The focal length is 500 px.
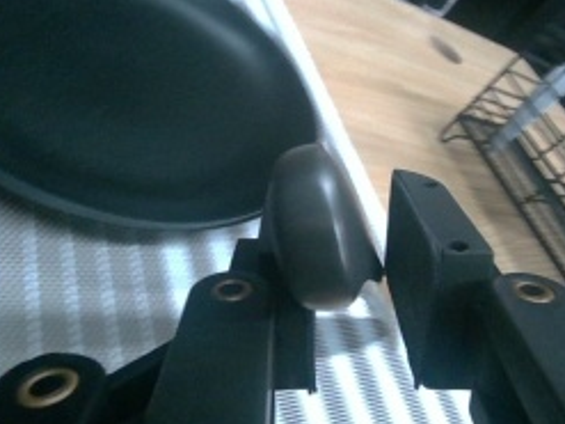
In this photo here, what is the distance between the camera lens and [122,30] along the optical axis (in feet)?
0.895

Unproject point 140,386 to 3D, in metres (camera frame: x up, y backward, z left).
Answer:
(-0.023, -0.067, 0.019)

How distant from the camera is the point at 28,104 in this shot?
215 millimetres

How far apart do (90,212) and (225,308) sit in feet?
0.407

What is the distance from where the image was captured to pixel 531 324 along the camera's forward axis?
0.208 ft

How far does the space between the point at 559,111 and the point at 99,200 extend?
671mm

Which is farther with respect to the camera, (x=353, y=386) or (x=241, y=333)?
(x=353, y=386)

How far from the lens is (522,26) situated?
1.476 metres

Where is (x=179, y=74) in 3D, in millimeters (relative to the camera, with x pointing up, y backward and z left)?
(76, -277, 57)

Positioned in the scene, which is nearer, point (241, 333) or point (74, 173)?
point (241, 333)

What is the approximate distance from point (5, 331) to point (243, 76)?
0.192m

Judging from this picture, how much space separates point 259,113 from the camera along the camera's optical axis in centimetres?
28.6

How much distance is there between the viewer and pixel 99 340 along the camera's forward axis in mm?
181

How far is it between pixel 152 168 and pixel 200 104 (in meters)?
0.059

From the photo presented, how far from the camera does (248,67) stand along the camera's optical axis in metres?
0.305

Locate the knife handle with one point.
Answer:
(314, 225)

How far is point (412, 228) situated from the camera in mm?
86

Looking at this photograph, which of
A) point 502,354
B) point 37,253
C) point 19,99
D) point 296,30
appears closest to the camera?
point 502,354
